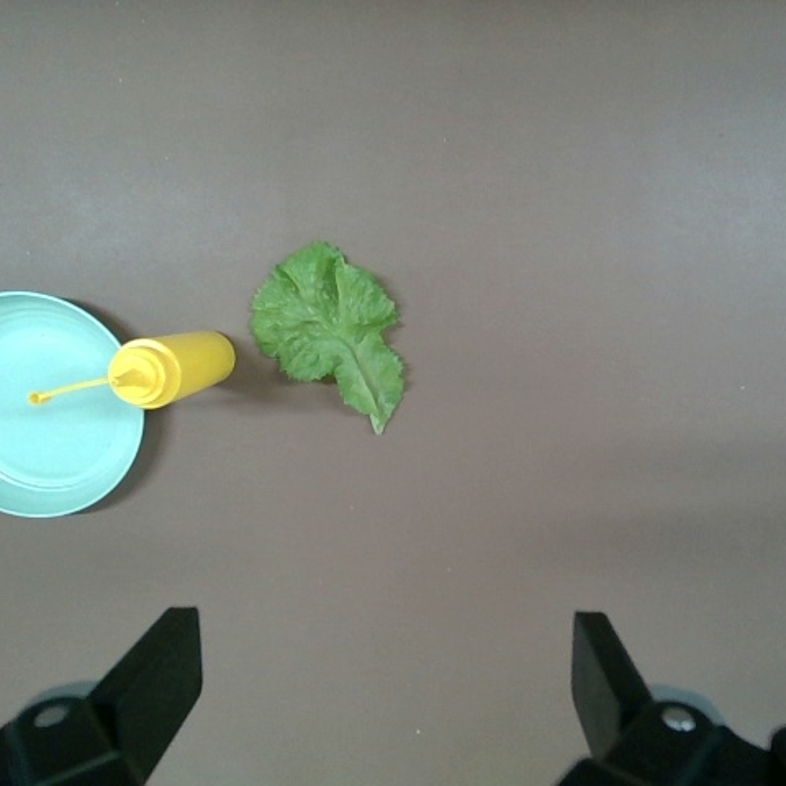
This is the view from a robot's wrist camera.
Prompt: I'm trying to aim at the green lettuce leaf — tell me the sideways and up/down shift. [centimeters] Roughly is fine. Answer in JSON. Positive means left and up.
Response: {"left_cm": 8, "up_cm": 9}

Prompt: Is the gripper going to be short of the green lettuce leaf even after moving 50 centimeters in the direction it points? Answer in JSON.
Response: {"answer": false}

